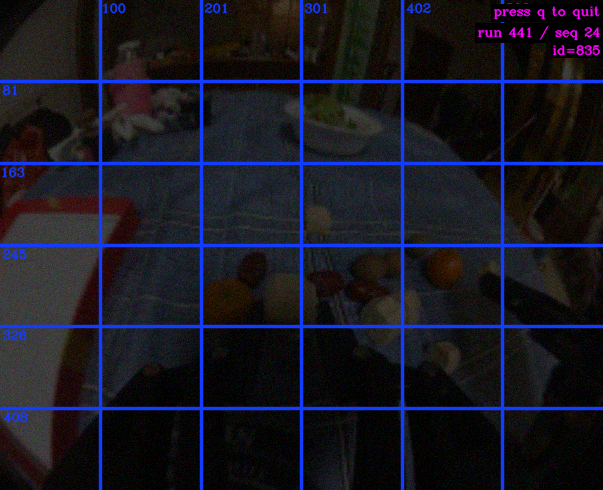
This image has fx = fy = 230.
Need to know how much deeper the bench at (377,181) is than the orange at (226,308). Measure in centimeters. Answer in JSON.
{"answer_cm": 14.5}
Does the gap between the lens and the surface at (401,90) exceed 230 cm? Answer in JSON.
{"answer": true}
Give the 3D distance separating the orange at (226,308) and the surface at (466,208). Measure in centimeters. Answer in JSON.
{"answer_cm": 35.4}
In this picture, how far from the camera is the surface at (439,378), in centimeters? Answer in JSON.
{"answer_cm": 5.8}
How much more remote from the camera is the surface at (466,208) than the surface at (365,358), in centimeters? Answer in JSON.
{"answer_cm": 20.4}
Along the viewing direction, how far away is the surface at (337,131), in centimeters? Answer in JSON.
{"answer_cm": 26.6}
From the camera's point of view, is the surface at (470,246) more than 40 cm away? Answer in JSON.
{"answer": false}
